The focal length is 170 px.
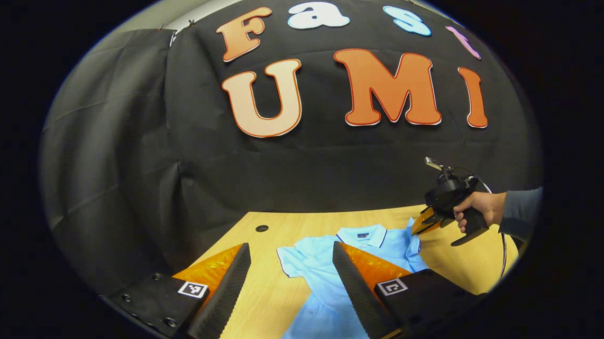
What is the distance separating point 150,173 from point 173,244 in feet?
1.222

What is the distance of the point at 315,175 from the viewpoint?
0.661 meters

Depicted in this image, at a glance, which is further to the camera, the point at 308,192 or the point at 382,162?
the point at 308,192

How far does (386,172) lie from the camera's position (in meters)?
0.594

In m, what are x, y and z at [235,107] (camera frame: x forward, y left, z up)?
(0.597, 0.262, 0.285)

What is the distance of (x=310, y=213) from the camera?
0.713 metres

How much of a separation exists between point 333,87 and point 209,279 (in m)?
0.603

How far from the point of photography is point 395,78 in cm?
42.3

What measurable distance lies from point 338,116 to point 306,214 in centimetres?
46.9

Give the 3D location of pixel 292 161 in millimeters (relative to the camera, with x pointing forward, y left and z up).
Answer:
(658, 36, 34)

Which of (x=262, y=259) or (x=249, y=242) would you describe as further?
(x=249, y=242)

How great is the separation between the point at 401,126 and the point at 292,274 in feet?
2.062

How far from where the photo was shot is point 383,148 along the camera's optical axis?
561 mm

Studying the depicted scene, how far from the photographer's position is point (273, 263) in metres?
0.410

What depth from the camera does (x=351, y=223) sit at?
0.584 meters

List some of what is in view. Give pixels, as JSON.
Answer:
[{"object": "bench", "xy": [264, 302]}, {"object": "shirt", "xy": [332, 302]}]

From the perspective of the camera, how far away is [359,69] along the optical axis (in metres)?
0.444

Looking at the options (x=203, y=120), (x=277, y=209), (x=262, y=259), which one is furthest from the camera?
(x=277, y=209)
